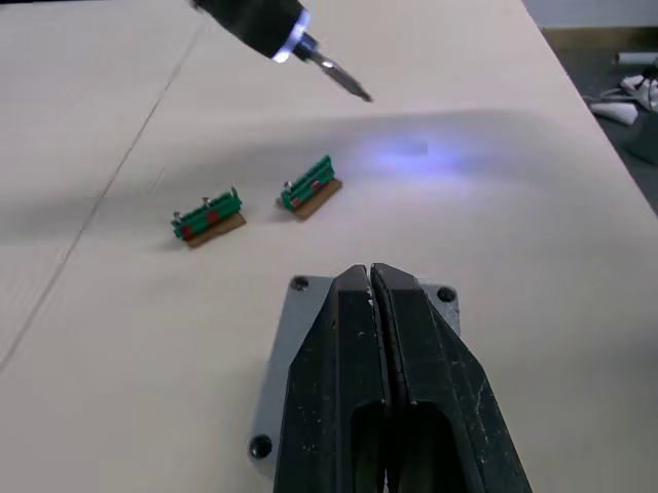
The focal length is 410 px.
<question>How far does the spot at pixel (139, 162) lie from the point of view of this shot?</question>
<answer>Measured from the camera, the spot at pixel (139, 162) is 13.7 in away.</answer>
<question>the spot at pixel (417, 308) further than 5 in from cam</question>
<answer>nope</answer>
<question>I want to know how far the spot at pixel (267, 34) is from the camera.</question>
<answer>The spot at pixel (267, 34) sits 9.8 in from the camera.</answer>
